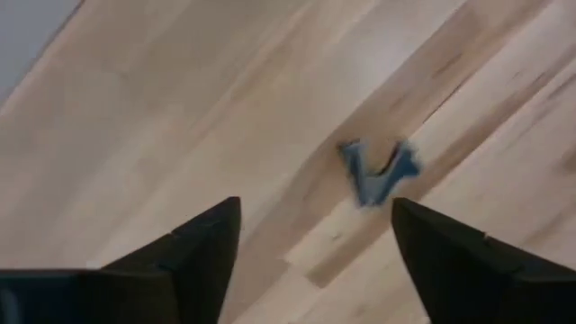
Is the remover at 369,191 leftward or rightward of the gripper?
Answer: right
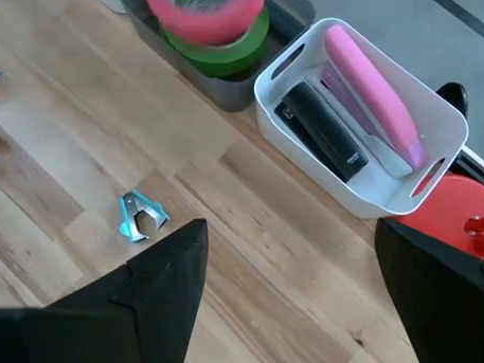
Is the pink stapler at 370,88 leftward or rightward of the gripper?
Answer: right
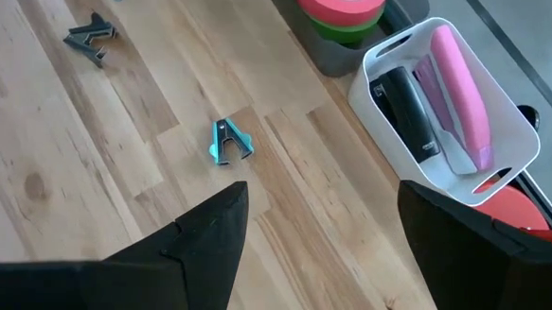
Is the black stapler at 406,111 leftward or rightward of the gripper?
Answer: right
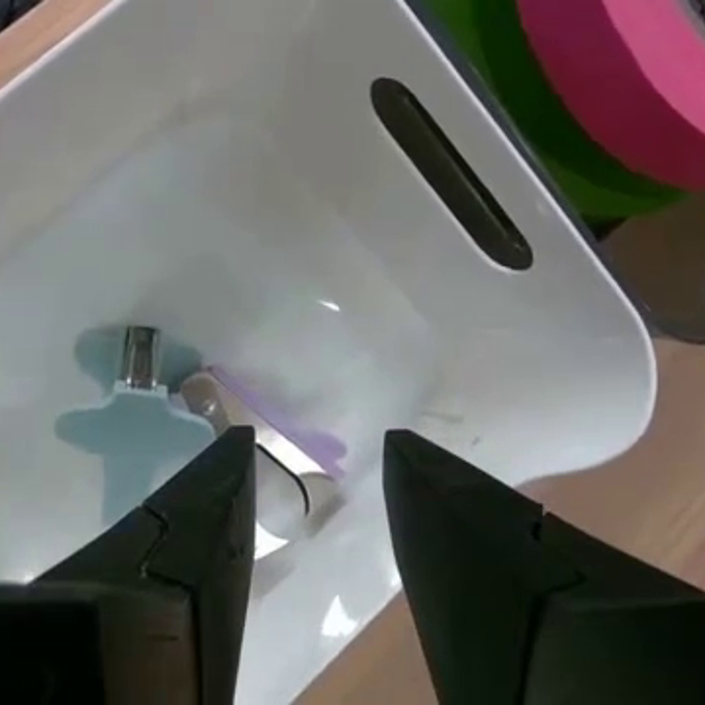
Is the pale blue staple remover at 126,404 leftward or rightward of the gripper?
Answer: left
